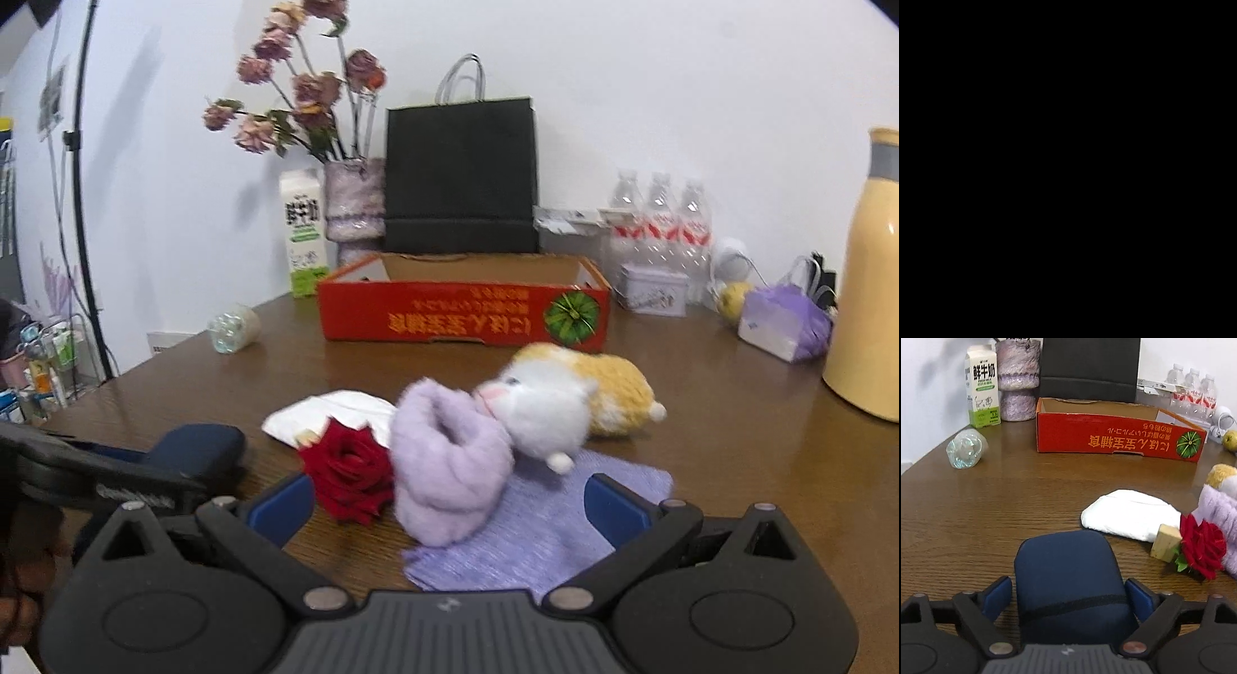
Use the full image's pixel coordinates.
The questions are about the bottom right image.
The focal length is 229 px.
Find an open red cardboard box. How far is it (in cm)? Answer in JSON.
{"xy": [1118, 440], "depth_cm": 36.9}
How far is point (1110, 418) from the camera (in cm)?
34.1
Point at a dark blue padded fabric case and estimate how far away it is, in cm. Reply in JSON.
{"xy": [1069, 585], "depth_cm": 12.8}
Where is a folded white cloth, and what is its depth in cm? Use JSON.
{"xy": [1128, 515], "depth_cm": 21.9}
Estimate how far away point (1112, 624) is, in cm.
11.3
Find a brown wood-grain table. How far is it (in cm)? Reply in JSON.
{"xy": [948, 521], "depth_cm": 22.4}
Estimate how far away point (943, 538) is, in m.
0.203
